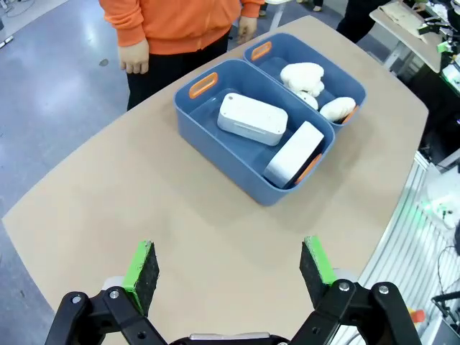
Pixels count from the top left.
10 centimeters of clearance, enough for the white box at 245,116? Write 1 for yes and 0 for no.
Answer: 1
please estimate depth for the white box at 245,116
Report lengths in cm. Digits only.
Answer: 50.1
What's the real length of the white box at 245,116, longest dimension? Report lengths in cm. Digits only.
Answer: 13.7
